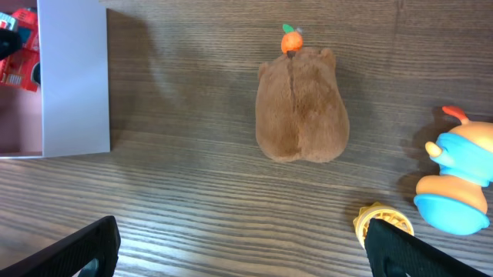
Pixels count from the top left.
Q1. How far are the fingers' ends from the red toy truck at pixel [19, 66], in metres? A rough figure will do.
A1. 0.38 metres

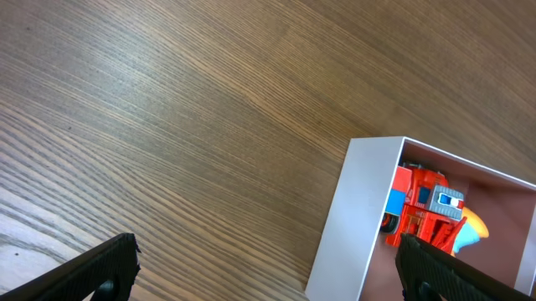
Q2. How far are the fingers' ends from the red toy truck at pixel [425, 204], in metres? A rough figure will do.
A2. 0.25 metres

